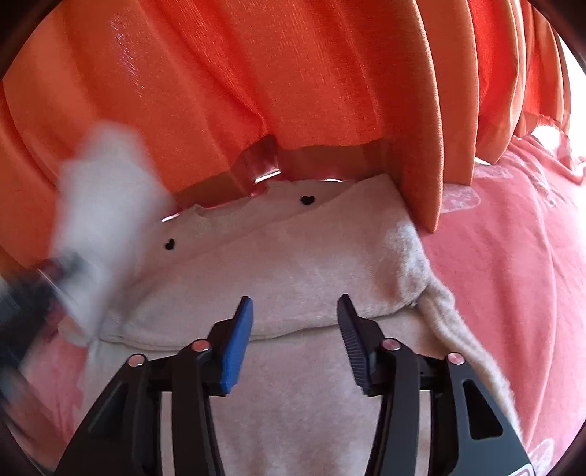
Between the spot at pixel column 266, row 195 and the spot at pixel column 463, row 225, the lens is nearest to the spot at pixel column 463, row 225.
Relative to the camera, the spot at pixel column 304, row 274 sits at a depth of 22.3 cm.
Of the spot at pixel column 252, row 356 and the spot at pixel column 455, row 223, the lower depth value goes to the spot at pixel column 252, row 356.
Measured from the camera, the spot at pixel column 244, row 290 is 22.7 cm away.
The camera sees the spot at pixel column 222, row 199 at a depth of 32.0 cm.
